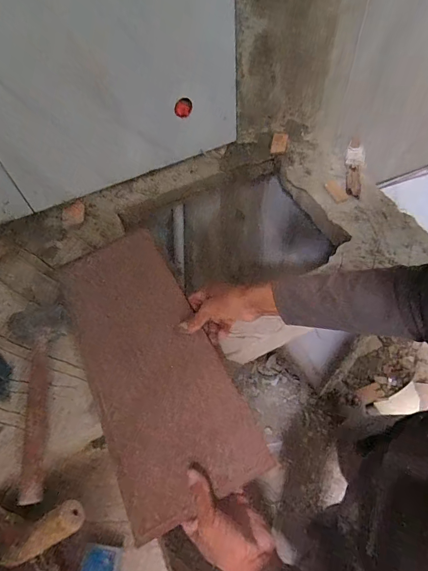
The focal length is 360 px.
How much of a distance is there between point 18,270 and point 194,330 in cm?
40.8

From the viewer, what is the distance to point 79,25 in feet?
2.019

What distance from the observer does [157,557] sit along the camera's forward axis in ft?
2.011

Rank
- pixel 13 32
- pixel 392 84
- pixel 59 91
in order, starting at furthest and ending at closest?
1. pixel 392 84
2. pixel 59 91
3. pixel 13 32

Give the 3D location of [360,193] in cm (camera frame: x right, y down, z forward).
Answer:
(30.9, -19.4, 76.2)

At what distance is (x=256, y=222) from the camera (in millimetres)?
1157

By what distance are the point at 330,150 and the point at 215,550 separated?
0.807 meters

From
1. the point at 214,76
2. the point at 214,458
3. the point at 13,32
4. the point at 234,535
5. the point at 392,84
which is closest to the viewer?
the point at 234,535

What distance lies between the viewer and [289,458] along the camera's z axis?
135.2 centimetres

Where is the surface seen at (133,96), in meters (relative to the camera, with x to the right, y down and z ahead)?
(-0.166, -0.389, 0.742)

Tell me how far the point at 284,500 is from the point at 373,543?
1.094 meters

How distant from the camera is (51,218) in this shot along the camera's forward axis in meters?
0.797

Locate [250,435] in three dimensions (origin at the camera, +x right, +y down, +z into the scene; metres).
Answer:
(0.049, 0.202, 0.487)

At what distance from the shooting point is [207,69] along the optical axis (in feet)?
2.482

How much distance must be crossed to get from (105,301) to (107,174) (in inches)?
13.46

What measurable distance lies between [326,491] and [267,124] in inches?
48.15

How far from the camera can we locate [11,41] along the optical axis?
577 millimetres

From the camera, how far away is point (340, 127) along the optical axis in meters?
1.390

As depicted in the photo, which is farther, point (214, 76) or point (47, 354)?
point (214, 76)

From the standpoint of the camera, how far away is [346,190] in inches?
30.29

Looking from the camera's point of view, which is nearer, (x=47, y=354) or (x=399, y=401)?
(x=47, y=354)

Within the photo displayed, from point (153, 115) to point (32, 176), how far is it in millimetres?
287

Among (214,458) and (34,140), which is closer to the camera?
(214,458)
